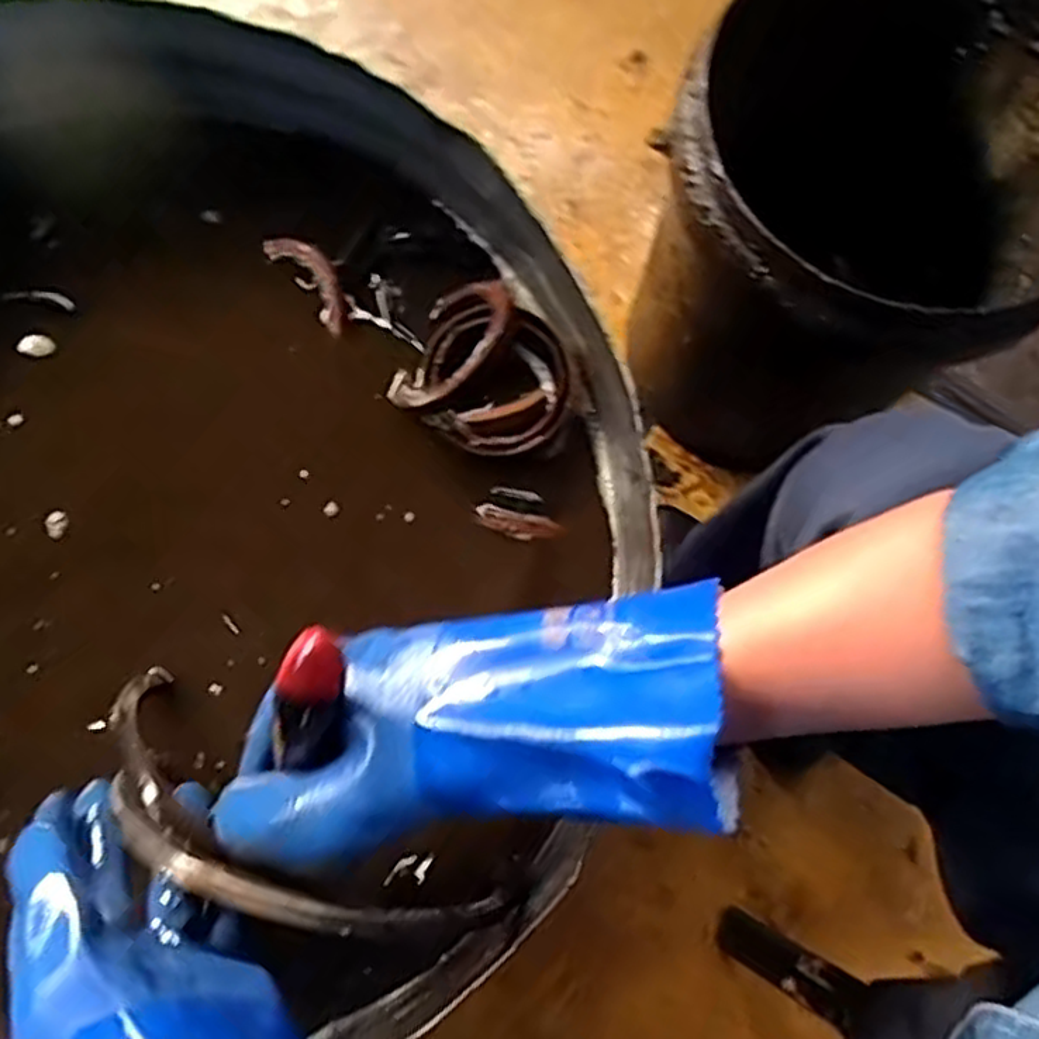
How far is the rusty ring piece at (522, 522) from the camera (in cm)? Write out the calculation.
Edge pixels: (474, 511), (560, 530)
True span ≈ 4.9 cm
Span in pixels = sqrt((560 - 474)^2 + (530 - 511)^2) = 88 px
Focal length ≈ 890 px
Depth = focal length * true span / span in pixels = 890 * 4.9 / 88 = 49.6 cm
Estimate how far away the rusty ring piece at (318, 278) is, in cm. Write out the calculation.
Edge pixels: (265, 240), (341, 333)
True span ≈ 7.2 cm
Span in pixels = sqrt((341 - 265)^2 + (333 - 240)^2) = 120 px
Depth = focal length * true span / span in pixels = 890 * 7.2 / 120 = 53.4 cm
